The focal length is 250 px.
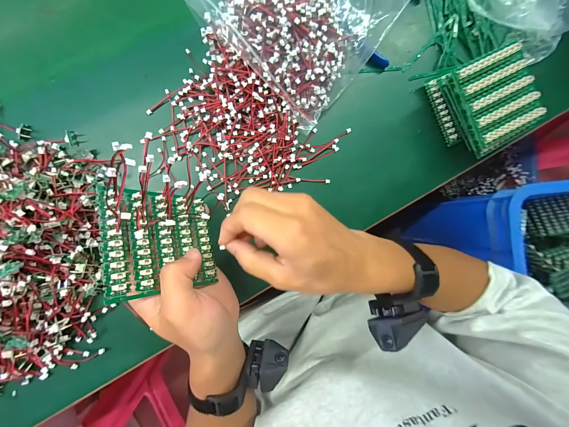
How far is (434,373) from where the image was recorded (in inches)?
10.24

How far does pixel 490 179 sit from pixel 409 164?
57.6cm

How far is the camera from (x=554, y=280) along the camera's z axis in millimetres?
426

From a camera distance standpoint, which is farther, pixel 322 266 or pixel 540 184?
pixel 540 184

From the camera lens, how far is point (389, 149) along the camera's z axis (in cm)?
30.8

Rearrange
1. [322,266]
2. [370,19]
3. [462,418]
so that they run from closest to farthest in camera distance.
[322,266] → [462,418] → [370,19]

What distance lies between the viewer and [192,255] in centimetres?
19.5

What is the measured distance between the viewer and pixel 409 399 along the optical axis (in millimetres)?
227

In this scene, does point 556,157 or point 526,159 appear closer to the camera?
point 526,159

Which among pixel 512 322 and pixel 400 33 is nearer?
pixel 512 322

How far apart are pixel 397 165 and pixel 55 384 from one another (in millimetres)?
451

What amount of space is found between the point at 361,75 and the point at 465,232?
1.170ft

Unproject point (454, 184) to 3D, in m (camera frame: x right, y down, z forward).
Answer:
(0.467, -0.079, 0.687)

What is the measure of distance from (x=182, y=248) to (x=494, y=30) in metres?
0.432

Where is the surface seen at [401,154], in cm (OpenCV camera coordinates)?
(14.3, -7.2, 30.6)

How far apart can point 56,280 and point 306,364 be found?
11.93 inches

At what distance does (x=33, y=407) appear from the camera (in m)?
0.264

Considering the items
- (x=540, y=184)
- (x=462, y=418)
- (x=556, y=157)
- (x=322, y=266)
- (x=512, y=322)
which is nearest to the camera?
(x=322, y=266)

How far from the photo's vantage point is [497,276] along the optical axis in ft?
0.878

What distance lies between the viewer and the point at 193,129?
266 millimetres

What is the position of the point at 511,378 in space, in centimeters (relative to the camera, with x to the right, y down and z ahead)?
(19.0, 13.8, 20.9)

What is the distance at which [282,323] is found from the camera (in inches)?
16.05

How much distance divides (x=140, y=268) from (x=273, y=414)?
20.3cm
